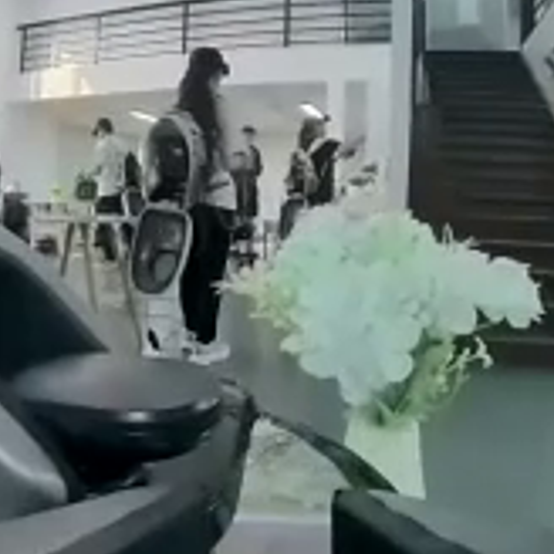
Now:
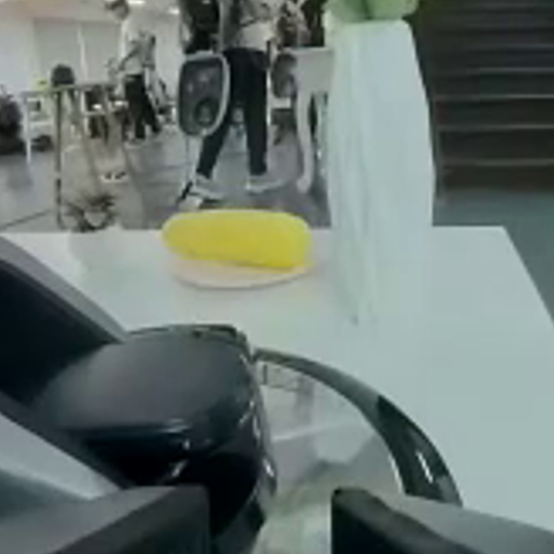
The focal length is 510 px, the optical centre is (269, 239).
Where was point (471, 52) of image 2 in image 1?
[473, 220]
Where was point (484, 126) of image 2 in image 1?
hidden
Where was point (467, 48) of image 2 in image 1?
[470, 216]
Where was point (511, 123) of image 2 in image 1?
hidden
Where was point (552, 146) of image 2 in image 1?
[546, 324]
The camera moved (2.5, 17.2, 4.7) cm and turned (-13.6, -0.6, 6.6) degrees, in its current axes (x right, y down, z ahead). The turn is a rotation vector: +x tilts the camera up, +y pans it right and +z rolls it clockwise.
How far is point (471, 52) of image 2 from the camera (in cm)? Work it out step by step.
Same point in image 1: (473, 220)
Lens distortion: too large to triangulate
Estimated depth ≈ 313.9 cm
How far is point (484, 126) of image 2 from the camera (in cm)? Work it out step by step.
Same point in image 1: hidden, so can't triangulate
Estimated depth ≈ 267.8 cm
